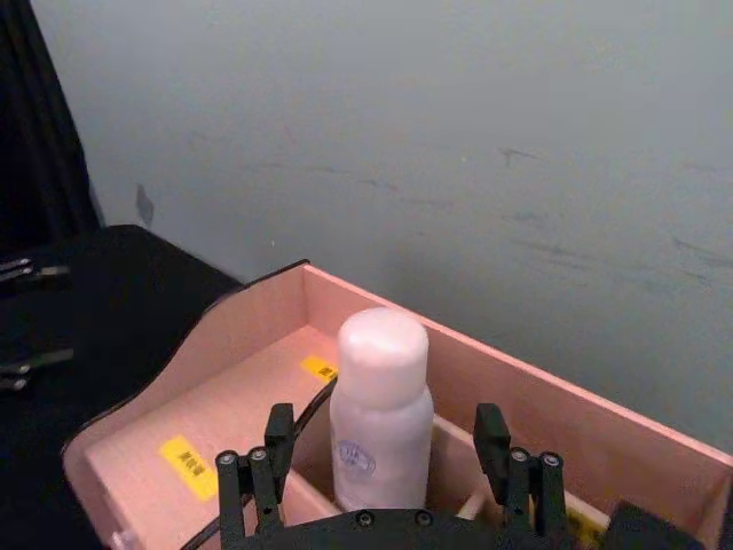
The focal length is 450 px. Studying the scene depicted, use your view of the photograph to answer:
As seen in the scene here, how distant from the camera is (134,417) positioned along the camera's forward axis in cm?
27.5

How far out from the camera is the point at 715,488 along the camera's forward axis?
7.34 inches

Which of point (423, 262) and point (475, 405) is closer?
point (475, 405)

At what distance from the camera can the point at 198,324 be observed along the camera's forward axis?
0.29 m

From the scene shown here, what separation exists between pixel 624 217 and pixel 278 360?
0.803ft

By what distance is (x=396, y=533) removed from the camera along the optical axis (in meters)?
0.10

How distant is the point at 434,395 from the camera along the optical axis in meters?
0.29

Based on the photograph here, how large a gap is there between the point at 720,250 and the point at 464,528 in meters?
0.23

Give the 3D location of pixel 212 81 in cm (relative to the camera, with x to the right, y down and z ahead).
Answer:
(-16.4, -21.0, 48.6)

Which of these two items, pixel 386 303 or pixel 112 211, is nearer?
pixel 386 303

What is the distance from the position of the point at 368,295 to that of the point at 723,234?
0.664 ft

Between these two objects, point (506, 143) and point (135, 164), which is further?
point (135, 164)

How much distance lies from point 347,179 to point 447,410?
0.22m

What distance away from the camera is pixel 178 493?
23.3 centimetres

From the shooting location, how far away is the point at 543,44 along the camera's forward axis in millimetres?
259

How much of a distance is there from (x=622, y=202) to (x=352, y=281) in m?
0.26

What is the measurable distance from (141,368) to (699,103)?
0.49 meters

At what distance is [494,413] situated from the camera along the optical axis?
0.15m

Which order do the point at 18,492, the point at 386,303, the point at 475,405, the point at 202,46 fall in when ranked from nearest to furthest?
1. the point at 475,405
2. the point at 386,303
3. the point at 18,492
4. the point at 202,46

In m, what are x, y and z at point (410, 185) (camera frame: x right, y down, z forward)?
(0.038, -0.072, 0.361)

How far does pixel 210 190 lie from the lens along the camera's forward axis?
57.7 cm

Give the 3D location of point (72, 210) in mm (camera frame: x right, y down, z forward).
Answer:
(-554, -124, 852)

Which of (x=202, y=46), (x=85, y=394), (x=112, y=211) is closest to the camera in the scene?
(x=85, y=394)
